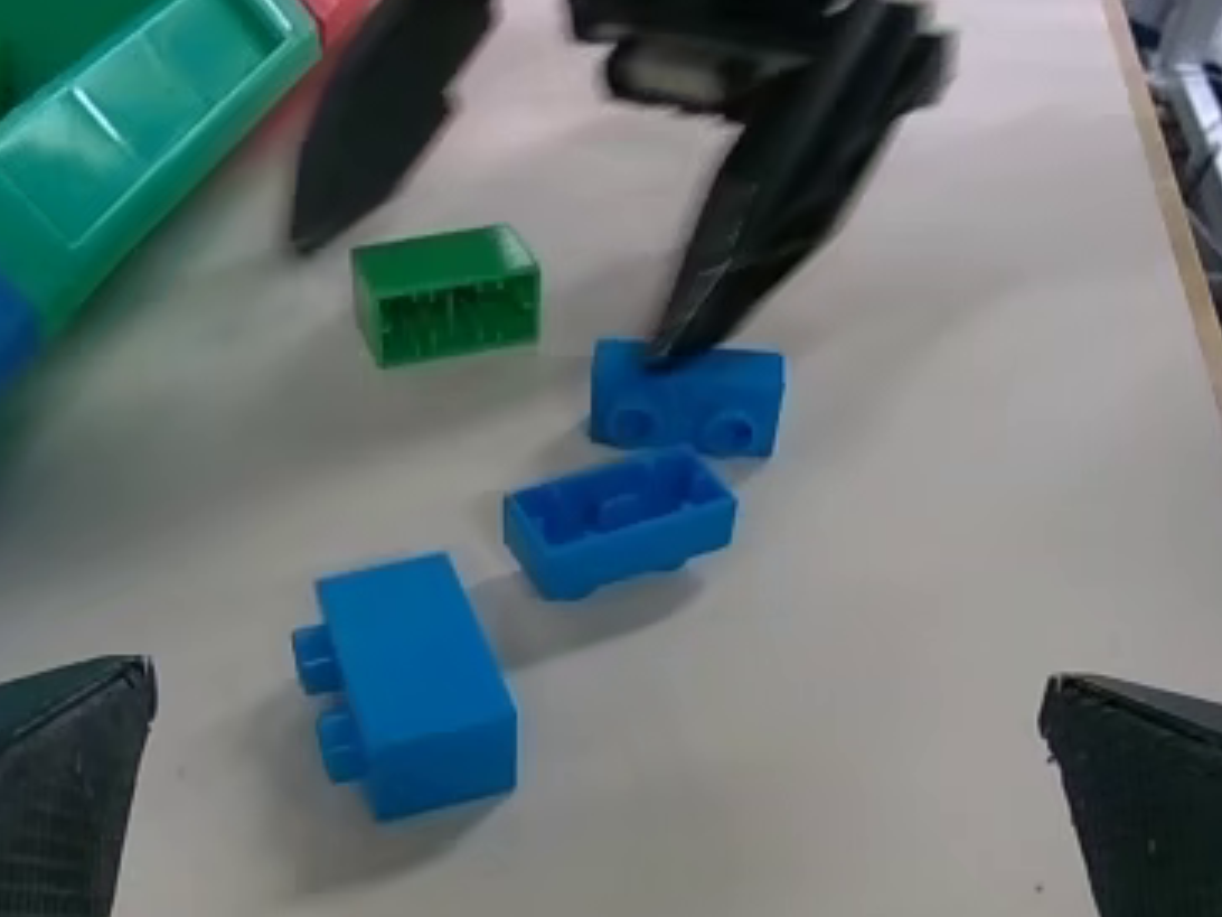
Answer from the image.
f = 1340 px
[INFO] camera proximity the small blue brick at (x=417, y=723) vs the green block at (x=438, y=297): The small blue brick
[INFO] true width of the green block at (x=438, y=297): 2 centimeters
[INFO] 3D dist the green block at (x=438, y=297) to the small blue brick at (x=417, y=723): 11 centimeters
